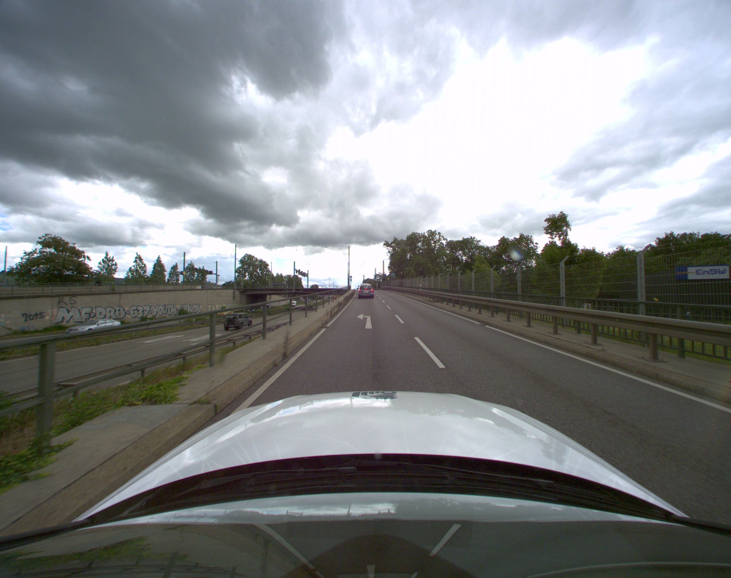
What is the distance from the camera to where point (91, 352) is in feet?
53.4

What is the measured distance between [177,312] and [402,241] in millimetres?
47932

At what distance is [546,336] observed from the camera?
24.8 ft

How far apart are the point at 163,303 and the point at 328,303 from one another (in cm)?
4108

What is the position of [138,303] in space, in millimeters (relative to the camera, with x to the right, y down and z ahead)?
(-34836, 2423, 40950)

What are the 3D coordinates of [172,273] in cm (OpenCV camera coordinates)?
(-4698, -324, 6472)

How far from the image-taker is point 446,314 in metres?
14.4

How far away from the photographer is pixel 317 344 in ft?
24.5

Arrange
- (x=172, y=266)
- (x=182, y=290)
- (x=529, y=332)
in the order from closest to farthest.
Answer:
(x=529, y=332) → (x=182, y=290) → (x=172, y=266)

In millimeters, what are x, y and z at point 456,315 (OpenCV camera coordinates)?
(4292, 1395, 13634)

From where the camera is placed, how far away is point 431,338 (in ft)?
26.4

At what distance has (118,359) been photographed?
1393 cm

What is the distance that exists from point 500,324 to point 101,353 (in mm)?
21570

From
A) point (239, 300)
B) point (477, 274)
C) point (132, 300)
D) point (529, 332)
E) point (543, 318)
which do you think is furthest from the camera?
point (239, 300)

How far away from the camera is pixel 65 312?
30835 millimetres

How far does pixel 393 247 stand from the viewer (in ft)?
210

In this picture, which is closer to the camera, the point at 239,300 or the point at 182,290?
the point at 182,290

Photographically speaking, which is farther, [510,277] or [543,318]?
[510,277]

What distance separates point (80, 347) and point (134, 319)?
1060 inches

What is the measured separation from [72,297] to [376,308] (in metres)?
37.4

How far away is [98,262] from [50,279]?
18377 mm

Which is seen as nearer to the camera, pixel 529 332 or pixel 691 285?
pixel 691 285

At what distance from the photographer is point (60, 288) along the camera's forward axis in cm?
3628
